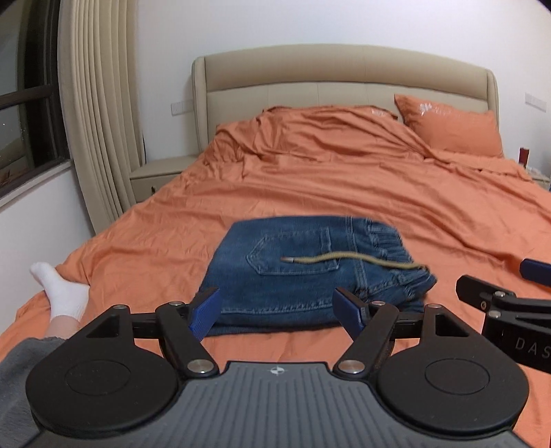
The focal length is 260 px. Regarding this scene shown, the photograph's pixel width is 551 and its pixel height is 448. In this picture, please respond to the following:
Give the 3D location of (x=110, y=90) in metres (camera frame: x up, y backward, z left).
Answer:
(0.833, -1.120, 1.004)

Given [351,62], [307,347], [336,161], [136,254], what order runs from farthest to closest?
1. [351,62]
2. [336,161]
3. [136,254]
4. [307,347]

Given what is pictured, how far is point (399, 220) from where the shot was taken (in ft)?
1.811

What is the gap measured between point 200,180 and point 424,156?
0.963 m

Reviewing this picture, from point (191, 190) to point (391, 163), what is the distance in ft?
2.410

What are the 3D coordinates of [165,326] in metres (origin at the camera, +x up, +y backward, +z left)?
(-0.034, -0.080, 0.040)

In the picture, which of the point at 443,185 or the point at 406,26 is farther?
the point at 406,26

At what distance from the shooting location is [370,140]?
40.30 inches

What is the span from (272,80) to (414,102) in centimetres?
82.3

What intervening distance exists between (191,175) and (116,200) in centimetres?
69.2

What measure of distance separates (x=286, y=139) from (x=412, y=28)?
48.48 inches

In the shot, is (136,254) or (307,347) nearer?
(307,347)

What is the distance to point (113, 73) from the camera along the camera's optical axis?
1.102 m

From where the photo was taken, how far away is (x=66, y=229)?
104.7 centimetres

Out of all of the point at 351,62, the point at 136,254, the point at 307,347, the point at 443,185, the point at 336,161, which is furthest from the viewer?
the point at 351,62

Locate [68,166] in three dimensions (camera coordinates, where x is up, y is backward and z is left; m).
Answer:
(0.348, -1.026, 1.154)

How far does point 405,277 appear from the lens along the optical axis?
0.339 meters

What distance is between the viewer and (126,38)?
1157 mm

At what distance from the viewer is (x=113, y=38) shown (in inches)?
40.30

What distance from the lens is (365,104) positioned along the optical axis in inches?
49.93

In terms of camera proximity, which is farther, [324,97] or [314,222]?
[324,97]

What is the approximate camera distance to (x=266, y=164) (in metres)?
0.958

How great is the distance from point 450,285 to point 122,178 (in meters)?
1.629
